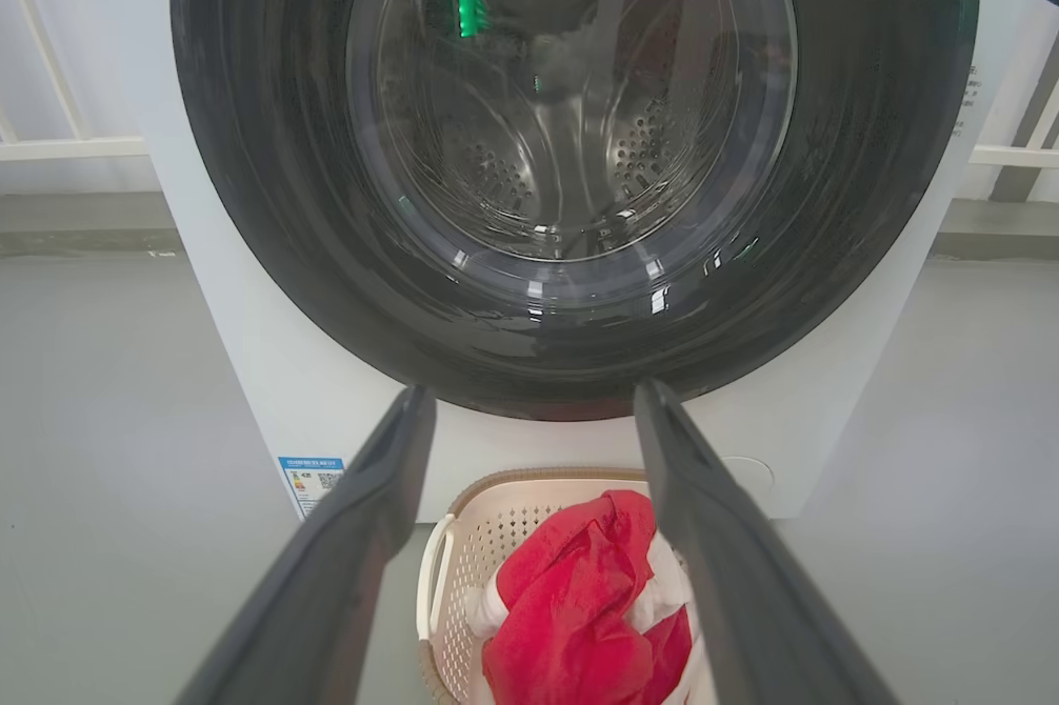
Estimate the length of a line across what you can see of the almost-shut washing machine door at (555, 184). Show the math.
Real size ≈ 47.3 cm
Edges: (214, 184), (928, 184)
Apparent size = 928 - 214 = 714 px
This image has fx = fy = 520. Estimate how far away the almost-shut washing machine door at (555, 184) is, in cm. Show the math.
Depth = focal length · real size / apparent size = 520 · 47.3 / 714 = 34.4 cm
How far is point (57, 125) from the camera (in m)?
1.181
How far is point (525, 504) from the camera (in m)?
0.515
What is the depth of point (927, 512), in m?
0.621
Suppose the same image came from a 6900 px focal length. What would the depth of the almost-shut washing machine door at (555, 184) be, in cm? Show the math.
Depth = focal length · real size / apparent size = 6900 · 47.3 / 714 = 457.1 cm
